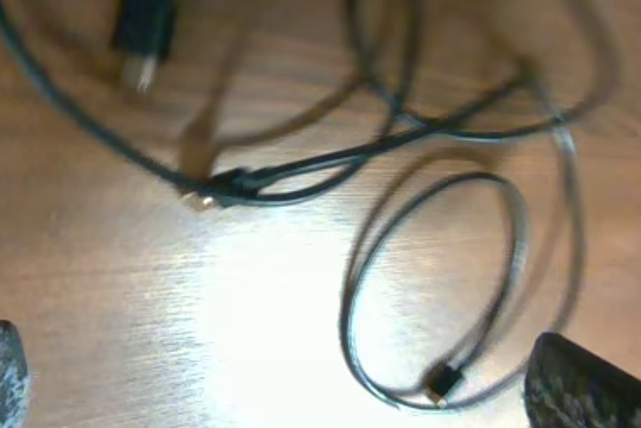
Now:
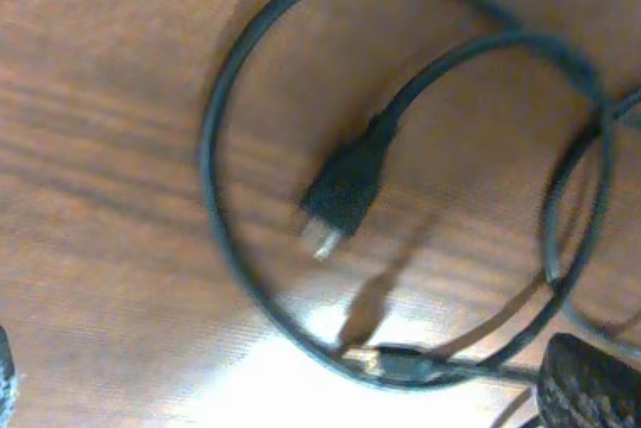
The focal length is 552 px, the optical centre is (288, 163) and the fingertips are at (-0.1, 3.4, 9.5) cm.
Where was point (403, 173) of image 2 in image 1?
[197, 0]
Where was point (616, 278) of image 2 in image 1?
[441, 77]
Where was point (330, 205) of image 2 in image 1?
[135, 33]
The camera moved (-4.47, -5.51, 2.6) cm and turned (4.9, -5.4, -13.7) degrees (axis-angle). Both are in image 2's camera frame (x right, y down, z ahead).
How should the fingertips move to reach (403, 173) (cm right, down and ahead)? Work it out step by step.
In image 1: (197, 0)
Lens distortion: small
Without the rotation = (197, 0) rotated by (-4.9, 5.4, 13.7) degrees = (285, 41)
Disparity in y = 41 - 173 = -132 px
Pixels from centre = 41 - 163 = -122 px
Depth = (focal length * move down - pixels from centre * move ahead) / disparity = (552 * (-5.51) - (-122) * 2.6) / (-132) = (-3041.52 - (-317.2)) / (-132) = -2724.32 / (-132) = 20.6 cm
Right of the camera = (x - centre x) * depth / focal length = (403 - 288) * 20.6 / 552 = 4.3 cm
Down from the camera = (y - centre y) * depth / focal length = (173 - 163) * 20.6 / 552 = 0.4 cm
From the fingertips = (right, down, depth) - fingertips = (4.3, 0.4, 20.6) - (-0.1, 3.4, 9.5) = (4.4, -3.0, 11.1) cm
Would the fingertips close on that exact spot? no
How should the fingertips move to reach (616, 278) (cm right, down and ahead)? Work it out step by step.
In image 1: (441, 77)
Lens distortion: small
Without the rotation = (441, 77) rotated by (-4.9, 5.4, 13.7) degrees = (508, 168)
Disparity in y = 168 - 278 = -110 px
Pixels from centre = 168 - 163 = 5 px
Depth = (focal length * move down - pixels from centre * move ahead) / disparity = (552 * (-5.51) - 5 * 2.6) / (-110) = (-3041.52 - 13) / (-110) = -3054.52 / (-110) = 27.8 cm
Right of the camera ~ 16.8 cm
Down from the camera ~ 5.8 cm
From the fingertips = (right, down, depth) - fingertips = (16.8, 5.8, 27.8) - (-0.1, 3.4, 9.5) = (16.9, 2.4, 18.3) cm
Would the fingertips close on that exact spot? no
